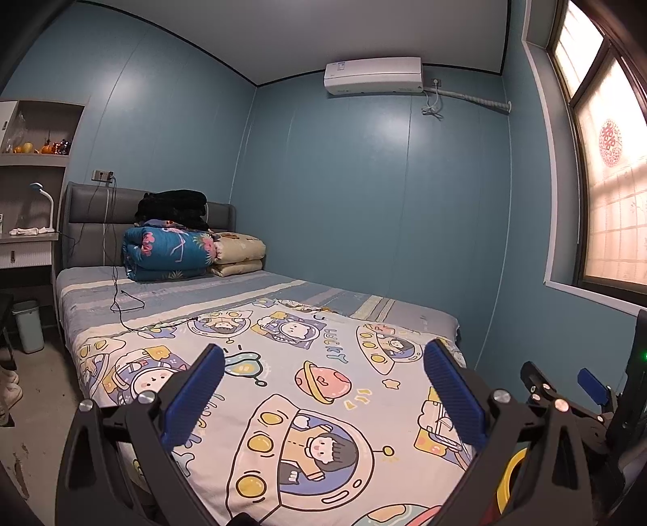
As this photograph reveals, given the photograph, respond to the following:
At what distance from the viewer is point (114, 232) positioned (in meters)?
1.359

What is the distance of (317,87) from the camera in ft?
6.672

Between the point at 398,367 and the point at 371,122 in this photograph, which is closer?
the point at 398,367

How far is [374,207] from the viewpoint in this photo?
1.908m

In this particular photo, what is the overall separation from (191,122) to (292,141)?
3.516ft

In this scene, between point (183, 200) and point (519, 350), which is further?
point (183, 200)

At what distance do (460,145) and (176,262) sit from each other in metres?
2.238

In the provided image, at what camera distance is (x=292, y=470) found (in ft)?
1.004

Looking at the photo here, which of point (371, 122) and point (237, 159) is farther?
point (237, 159)

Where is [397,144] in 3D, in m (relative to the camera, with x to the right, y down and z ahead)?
(0.600, -1.067, 1.771)

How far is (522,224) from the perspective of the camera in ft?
3.818

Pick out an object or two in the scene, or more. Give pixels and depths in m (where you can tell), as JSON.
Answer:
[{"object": "bed", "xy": [283, 308], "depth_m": 1.176}, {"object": "pale bin", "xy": [28, 326]}, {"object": "headboard", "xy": [101, 211]}]

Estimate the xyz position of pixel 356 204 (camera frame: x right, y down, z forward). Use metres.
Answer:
(0.267, -0.579, 1.972)

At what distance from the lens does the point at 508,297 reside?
1275mm

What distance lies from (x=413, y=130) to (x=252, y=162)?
1.692 meters

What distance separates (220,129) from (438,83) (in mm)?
2227

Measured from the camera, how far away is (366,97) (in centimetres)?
183.0

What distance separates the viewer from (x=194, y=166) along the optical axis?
81.63 inches
